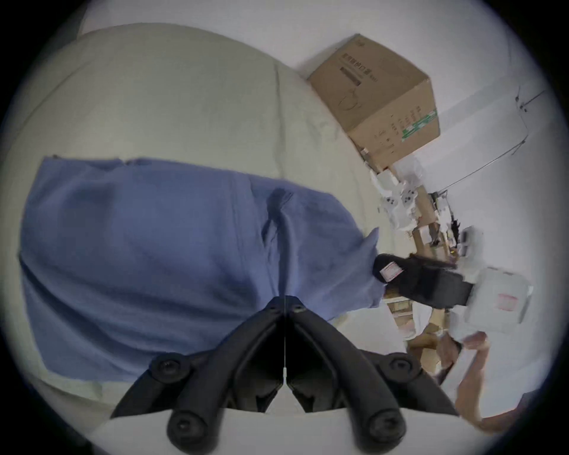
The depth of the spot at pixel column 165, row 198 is 118 millimetres.
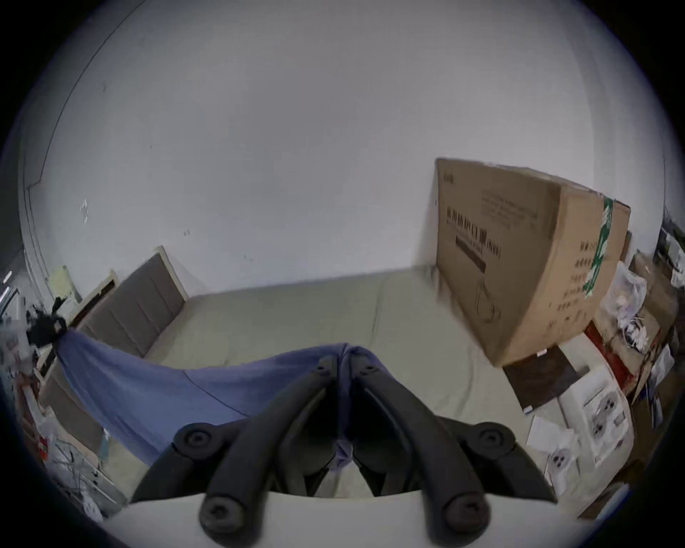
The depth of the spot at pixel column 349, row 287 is 902 millimetres.
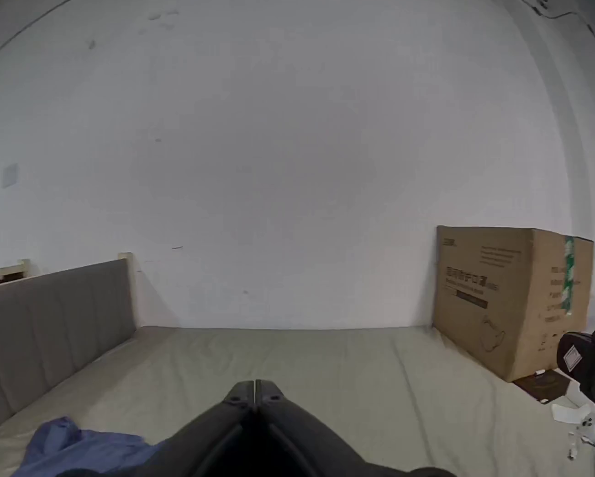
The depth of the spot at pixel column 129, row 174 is 1085 millimetres.
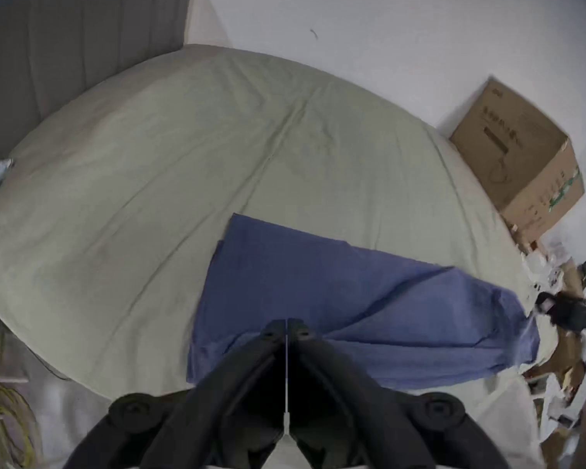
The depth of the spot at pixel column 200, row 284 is 185 millimetres.
